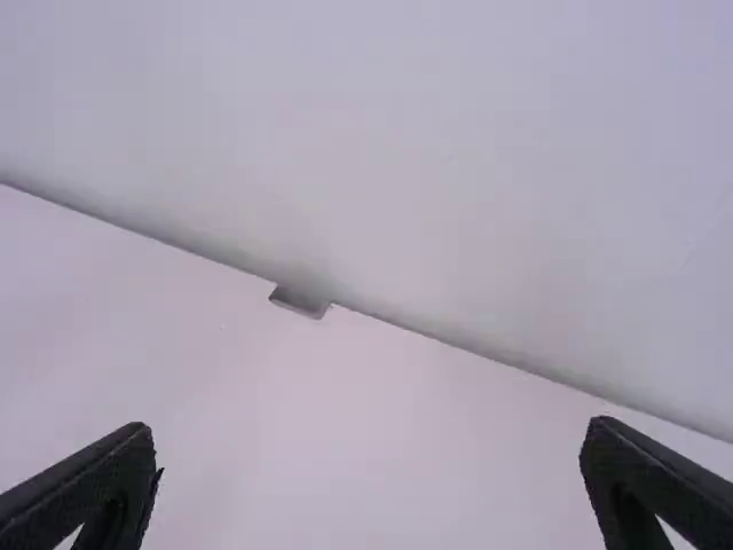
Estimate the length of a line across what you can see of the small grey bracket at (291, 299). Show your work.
True span ≈ 6.5 cm
Edge pixels: (272, 292), (325, 311)
Span in pixels = √((325 - 272)² + (311 - 292)²) = 56 px
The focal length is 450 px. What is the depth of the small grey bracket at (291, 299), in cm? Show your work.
Depth = focal length × true span / span in pixels = 450 × 6.5 / 56 = 52.2 cm
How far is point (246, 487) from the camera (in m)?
0.349
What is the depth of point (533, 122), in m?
0.343
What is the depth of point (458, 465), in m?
0.387
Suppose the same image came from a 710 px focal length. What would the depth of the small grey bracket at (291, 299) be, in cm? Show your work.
Depth = focal length × true span / span in pixels = 710 × 6.5 / 56 = 82.4 cm
